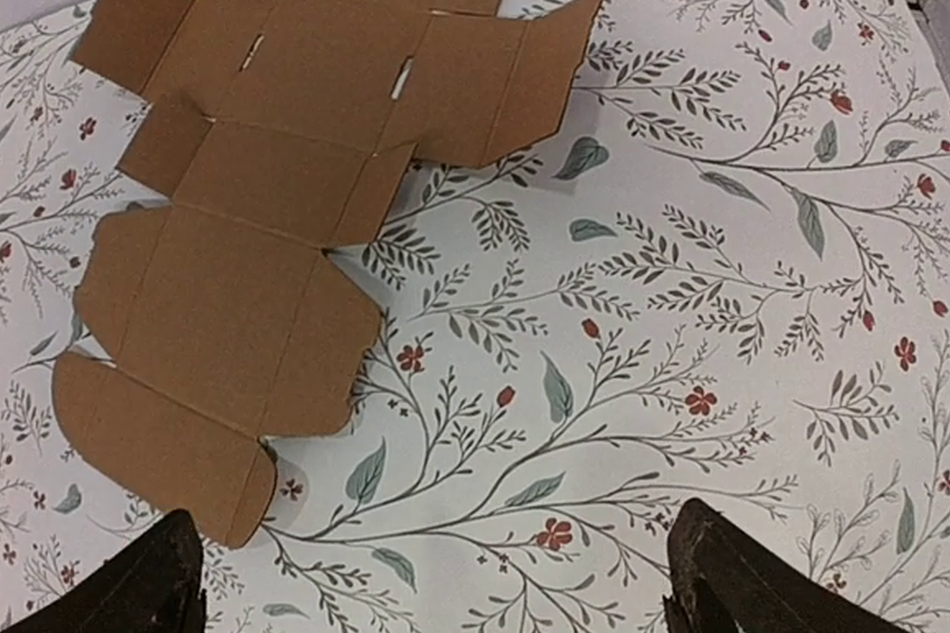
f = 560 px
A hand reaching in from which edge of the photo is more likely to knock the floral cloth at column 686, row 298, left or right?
right
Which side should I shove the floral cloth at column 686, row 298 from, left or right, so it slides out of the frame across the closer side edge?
left
